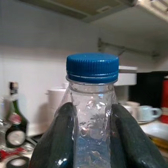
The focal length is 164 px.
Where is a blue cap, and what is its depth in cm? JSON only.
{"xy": [92, 67], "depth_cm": 8.2}
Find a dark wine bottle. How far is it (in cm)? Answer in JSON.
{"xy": [15, 120], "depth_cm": 55.7}
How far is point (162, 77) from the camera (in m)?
0.99
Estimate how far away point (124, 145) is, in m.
0.06
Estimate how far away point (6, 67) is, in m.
0.64
